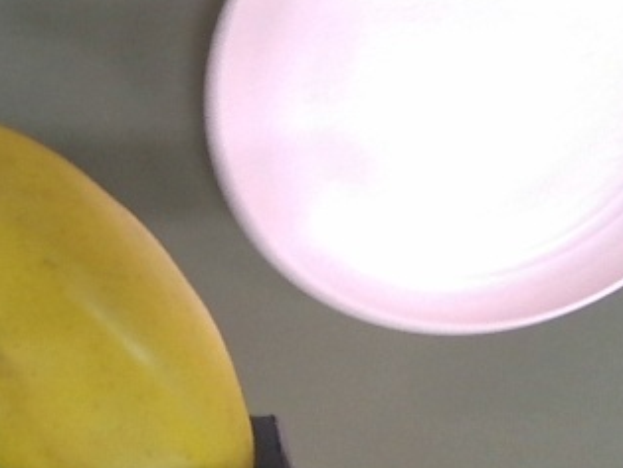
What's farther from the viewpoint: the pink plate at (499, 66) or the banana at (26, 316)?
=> Between the pink plate at (499, 66) and the banana at (26, 316), the object deeper in the scene is the pink plate.
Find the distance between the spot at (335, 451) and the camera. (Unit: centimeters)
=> The distance from the camera to the spot at (335, 451) is 38.7 centimetres.
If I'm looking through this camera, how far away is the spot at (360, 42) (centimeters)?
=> From the lens, the spot at (360, 42) is about 28.6 centimetres away.
